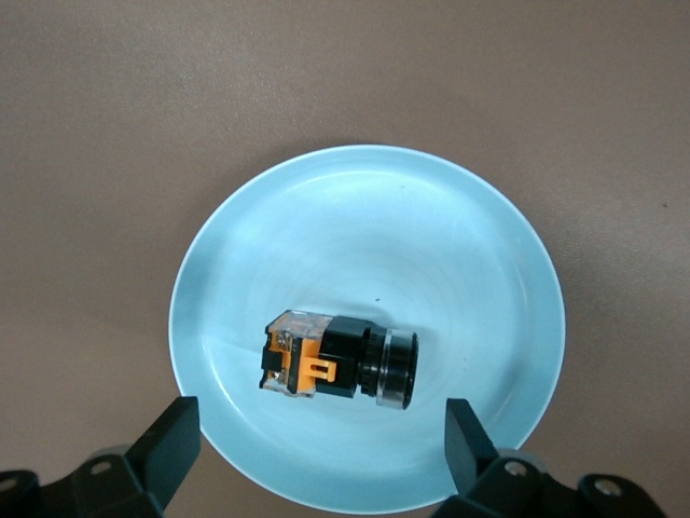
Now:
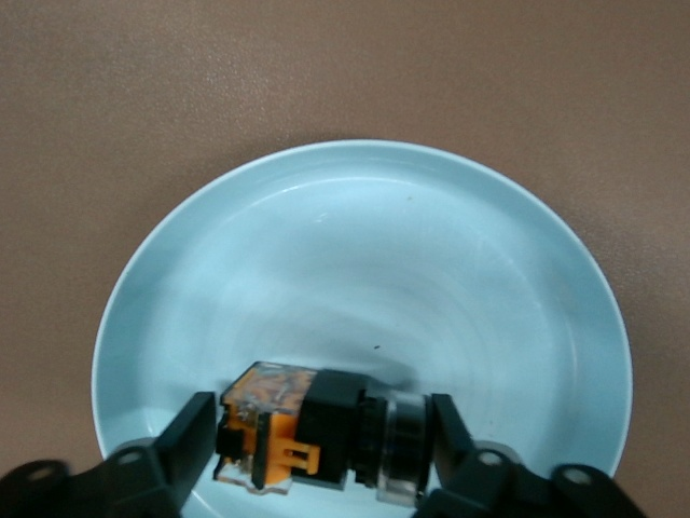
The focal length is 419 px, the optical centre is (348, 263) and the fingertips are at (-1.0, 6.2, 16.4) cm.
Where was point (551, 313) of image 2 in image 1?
[510, 275]
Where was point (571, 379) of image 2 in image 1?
[525, 325]
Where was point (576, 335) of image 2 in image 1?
[528, 293]
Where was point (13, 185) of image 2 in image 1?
[108, 176]
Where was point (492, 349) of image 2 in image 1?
[464, 301]
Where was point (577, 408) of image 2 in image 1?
[529, 348]
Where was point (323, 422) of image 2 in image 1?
[339, 346]
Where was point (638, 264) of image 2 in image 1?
[577, 238]
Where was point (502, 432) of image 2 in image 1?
[473, 366]
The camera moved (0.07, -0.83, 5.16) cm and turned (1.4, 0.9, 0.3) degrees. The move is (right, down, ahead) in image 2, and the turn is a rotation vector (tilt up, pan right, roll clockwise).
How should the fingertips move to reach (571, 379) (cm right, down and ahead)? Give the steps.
In image 1: (525, 325)
Lens distortion: small
Without the rotation = (525, 325) rotated by (-1.4, -0.9, -0.3) degrees = (518, 334)
Disparity in x = 518 - 571 = -53 px
Pixels from centre = 518 - 348 = 170 px
Depth = (focal length * move right - pixels from centre * move ahead) / disparity = (419 * 0.07 - 170 * 5.16) / (-53) = (29.33 - 877.2) / (-53) = -847.87 / (-53) = 16.0 cm
Right of the camera = (x - centre x) * depth / focal length = (571 - 348) * 16.0 / 419 = 8.5 cm
Down from the camera = (y - centre y) * depth / focal length = (379 - 263) * 16.0 / 419 = 4.4 cm
From the fingertips = (right, down, depth) - fingertips = (8.5, 4.4, 16.0) - (-1.0, 6.2, 16.4) = (9.5, -1.8, -0.4) cm
Between the fingers? no
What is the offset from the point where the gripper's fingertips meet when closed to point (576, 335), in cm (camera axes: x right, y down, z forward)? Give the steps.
In image 1: (528, 293)
Lens distortion: small
Without the rotation = (528, 293) rotated by (-1.4, -0.9, -0.3) degrees = (521, 302)
Disparity in x = 521 - 576 = -55 px
Pixels from centre = 521 - 348 = 173 px
Depth = (focal length * move right - pixels from centre * move ahead) / disparity = (419 * 0.07 - 173 * 5.16) / (-55) = (29.33 - 892.68) / (-55) = -863.35 / (-55) = 15.7 cm
Right of the camera = (x - centre x) * depth / focal length = (576 - 348) * 15.7 / 419 = 8.5 cm
Down from the camera = (y - centre y) * depth / focal length = (335 - 263) * 15.7 / 419 = 2.7 cm
From the fingertips = (right, down, depth) - fingertips = (8.5, 2.7, 15.7) - (-1.0, 6.2, 16.4) = (9.5, -3.5, -0.7) cm
Between the fingers? no
